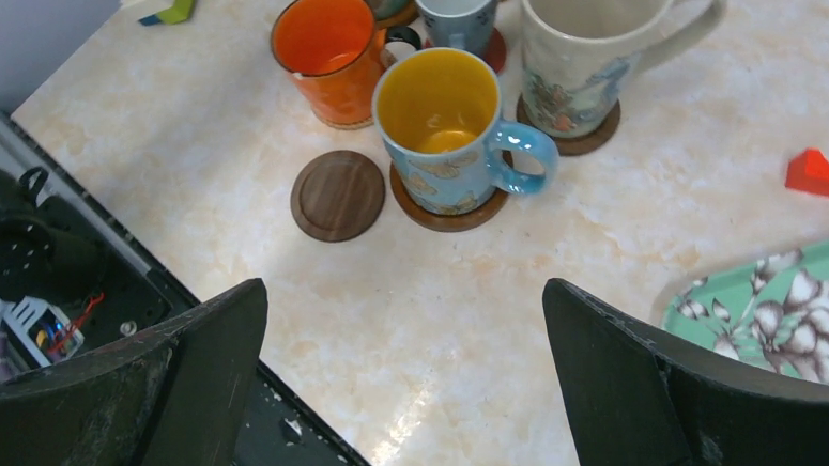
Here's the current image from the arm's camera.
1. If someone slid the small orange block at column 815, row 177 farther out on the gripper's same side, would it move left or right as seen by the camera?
right
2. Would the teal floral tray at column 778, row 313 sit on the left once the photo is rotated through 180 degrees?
yes
